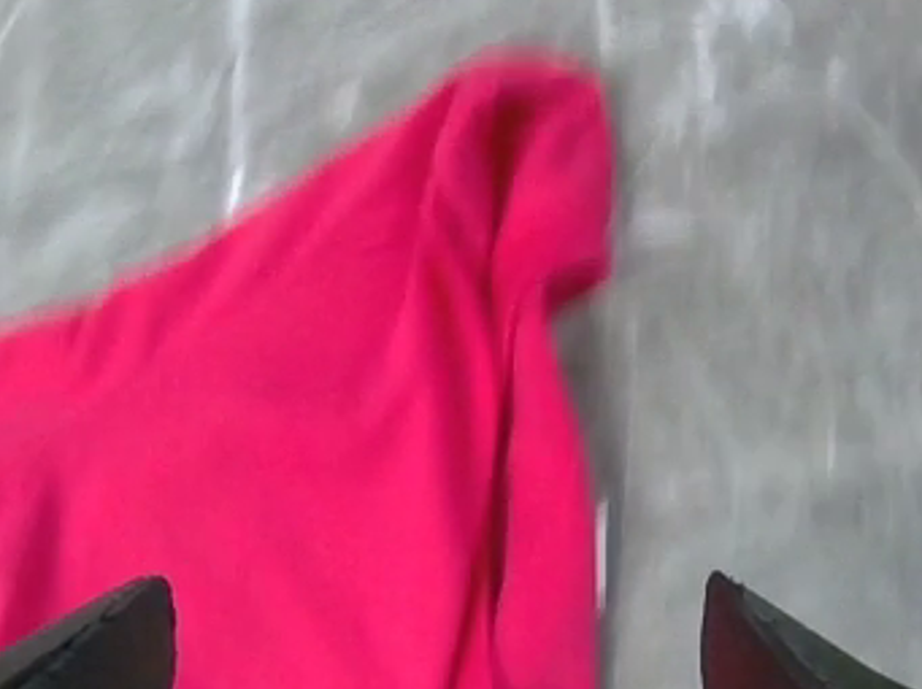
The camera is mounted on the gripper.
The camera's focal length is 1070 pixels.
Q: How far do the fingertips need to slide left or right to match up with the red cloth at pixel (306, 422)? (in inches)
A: 1.7 in to the left
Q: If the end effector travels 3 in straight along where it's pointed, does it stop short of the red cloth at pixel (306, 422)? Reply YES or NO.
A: YES
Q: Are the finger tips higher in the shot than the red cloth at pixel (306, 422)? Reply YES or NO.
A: NO
